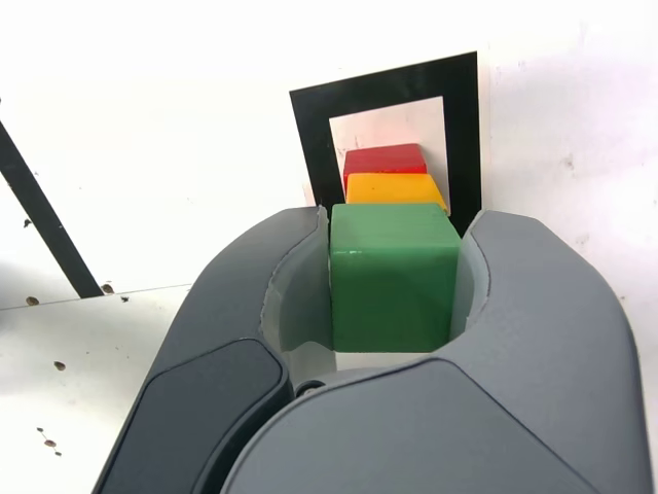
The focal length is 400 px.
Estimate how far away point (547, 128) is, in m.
0.21
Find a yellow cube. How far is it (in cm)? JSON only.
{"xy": [368, 187], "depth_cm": 17.6}
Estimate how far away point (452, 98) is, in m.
0.21
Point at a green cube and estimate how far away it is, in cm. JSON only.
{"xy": [394, 252], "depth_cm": 11.0}
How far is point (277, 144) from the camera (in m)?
0.23
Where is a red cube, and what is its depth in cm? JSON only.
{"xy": [403, 159], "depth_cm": 20.3}
